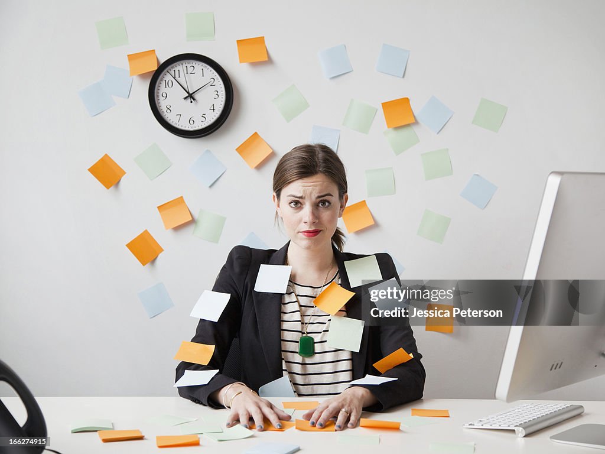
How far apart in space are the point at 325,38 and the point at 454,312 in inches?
43.7

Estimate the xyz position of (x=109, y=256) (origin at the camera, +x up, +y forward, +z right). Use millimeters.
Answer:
(-113, 2094, -732)

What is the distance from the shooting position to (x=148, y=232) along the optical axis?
6.81 feet

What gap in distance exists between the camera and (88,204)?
2.09m

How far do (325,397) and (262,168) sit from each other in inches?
37.8

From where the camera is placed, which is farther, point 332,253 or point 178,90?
point 178,90

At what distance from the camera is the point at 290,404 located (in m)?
1.23

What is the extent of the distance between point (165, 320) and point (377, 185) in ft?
3.10

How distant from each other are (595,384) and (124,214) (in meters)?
1.84

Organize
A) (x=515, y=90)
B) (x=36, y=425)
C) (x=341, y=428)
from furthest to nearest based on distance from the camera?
(x=515, y=90), (x=341, y=428), (x=36, y=425)

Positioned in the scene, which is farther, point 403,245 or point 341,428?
point 403,245

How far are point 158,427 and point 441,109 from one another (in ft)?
4.78

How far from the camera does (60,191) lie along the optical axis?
209 cm

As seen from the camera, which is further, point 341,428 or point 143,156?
point 143,156

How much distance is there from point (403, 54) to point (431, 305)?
0.92 metres

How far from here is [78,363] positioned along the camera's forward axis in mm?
2115

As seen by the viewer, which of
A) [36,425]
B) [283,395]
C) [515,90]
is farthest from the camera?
[515,90]

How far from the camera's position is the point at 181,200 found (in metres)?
2.06

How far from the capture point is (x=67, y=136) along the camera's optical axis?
208 cm

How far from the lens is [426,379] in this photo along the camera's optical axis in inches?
79.8

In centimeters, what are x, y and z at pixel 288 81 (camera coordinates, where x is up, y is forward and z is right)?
(53, 203, -5)

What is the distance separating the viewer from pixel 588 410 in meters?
1.20

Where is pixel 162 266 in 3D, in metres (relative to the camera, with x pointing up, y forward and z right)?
(-0.15, 2.08, -0.53)
